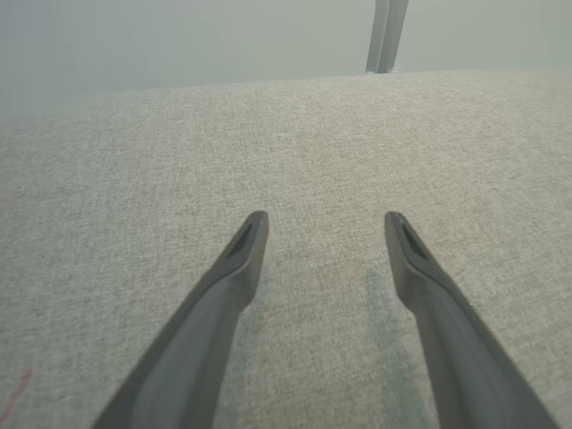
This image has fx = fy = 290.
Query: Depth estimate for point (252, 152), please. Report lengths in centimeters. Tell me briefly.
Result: Looking through the camera, point (252, 152) is about 18 cm away.
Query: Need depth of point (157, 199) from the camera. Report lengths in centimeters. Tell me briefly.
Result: Measured from the camera, point (157, 199) is 16 cm away.
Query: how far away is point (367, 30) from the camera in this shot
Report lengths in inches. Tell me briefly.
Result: Point (367, 30) has a depth from the camera of 21 in.
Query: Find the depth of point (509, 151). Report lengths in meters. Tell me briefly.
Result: Point (509, 151) is at a depth of 0.18 m.
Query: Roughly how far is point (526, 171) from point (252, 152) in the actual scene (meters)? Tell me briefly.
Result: The straight-line distance between point (526, 171) and point (252, 152) is 0.17 m.
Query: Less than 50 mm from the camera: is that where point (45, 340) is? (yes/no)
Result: no
